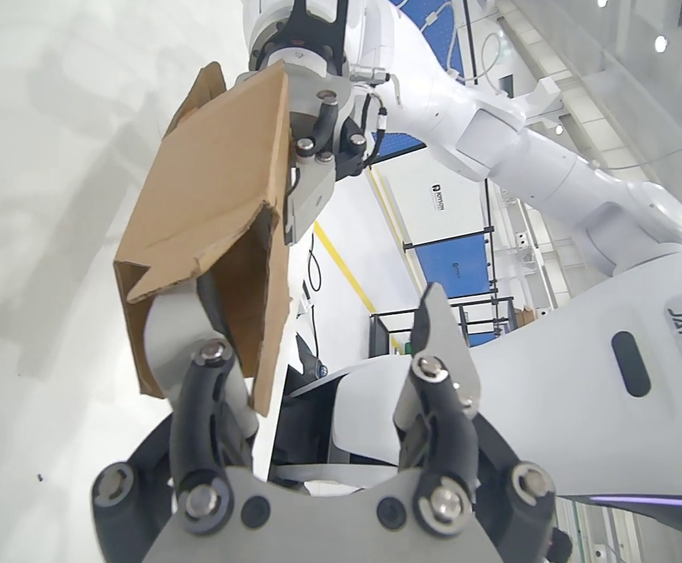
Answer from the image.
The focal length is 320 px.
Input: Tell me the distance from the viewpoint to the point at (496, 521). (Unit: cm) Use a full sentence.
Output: In camera coordinates, the point at (496, 521) has a depth of 6.3cm.
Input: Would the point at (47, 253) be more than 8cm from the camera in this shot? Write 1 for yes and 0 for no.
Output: 1
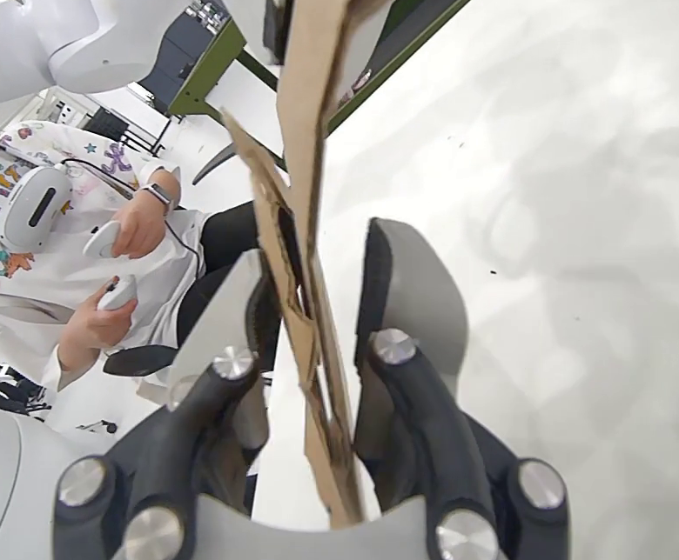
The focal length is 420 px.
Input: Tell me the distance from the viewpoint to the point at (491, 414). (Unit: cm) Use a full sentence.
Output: In camera coordinates, the point at (491, 414) has a depth of 23.4cm.
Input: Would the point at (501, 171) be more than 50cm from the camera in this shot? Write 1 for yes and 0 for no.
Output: 0
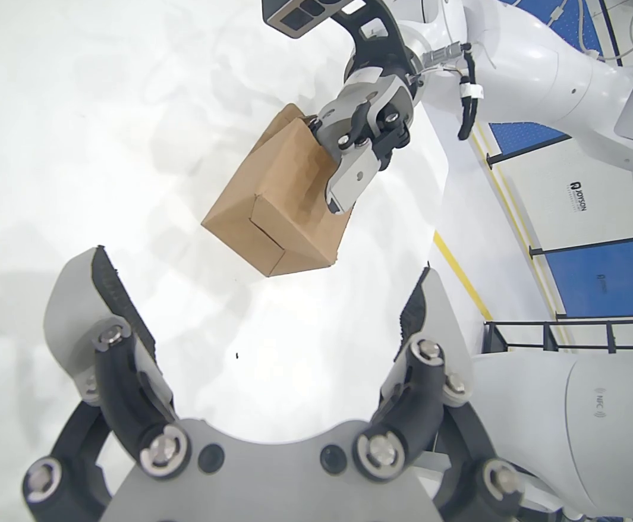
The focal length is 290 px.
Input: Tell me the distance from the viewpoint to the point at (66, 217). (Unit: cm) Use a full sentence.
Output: In camera coordinates, the point at (66, 217) has a depth of 15.2cm.
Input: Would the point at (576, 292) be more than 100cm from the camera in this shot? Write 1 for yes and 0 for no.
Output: 1
